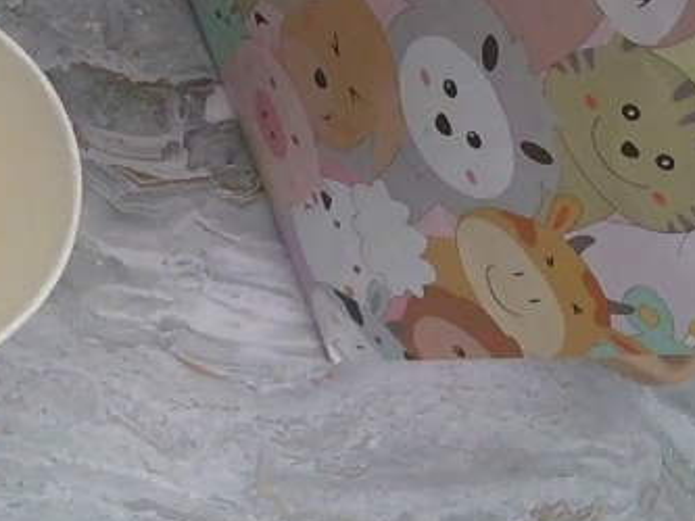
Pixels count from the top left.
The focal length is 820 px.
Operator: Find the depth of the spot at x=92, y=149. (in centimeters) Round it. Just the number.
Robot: 32
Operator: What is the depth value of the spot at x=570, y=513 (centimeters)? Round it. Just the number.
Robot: 45
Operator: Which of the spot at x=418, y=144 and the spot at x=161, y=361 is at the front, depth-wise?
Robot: spot at x=418, y=144
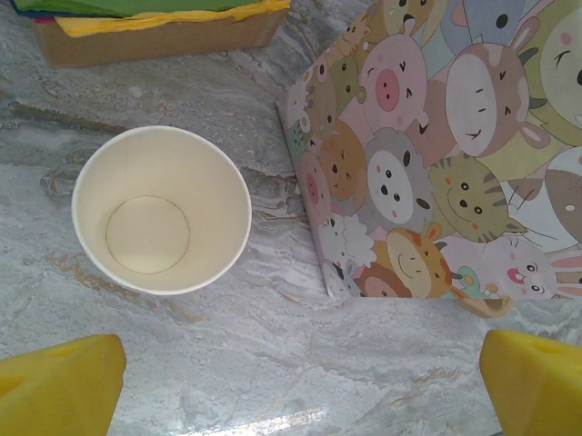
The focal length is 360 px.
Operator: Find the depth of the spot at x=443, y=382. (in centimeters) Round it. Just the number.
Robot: 41
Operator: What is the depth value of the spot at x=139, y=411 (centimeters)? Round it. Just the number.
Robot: 27
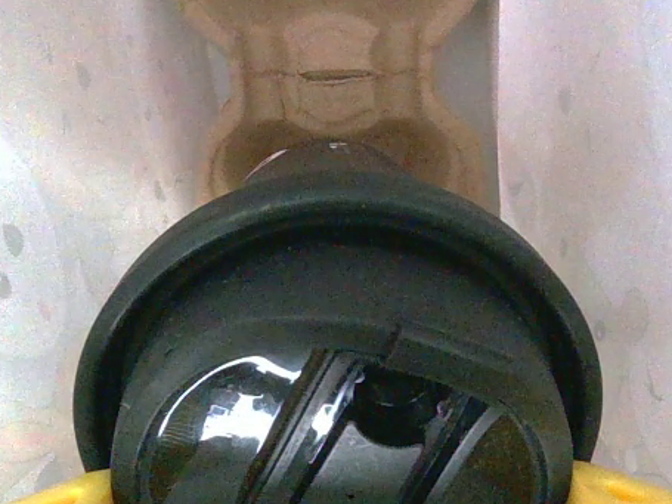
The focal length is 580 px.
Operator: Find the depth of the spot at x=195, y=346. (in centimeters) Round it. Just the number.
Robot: 7
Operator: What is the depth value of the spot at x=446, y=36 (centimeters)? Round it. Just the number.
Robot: 18
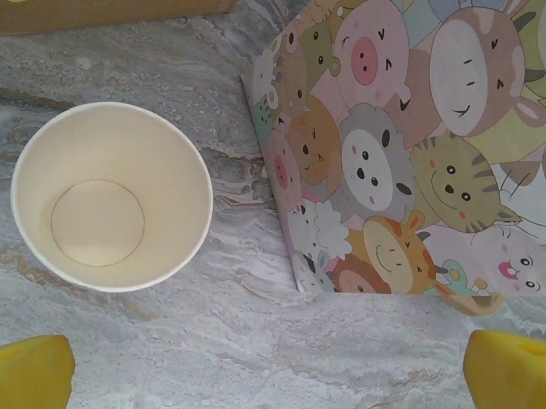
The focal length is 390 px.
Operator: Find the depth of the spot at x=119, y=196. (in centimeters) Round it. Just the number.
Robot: 28
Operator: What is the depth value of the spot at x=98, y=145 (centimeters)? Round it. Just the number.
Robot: 22
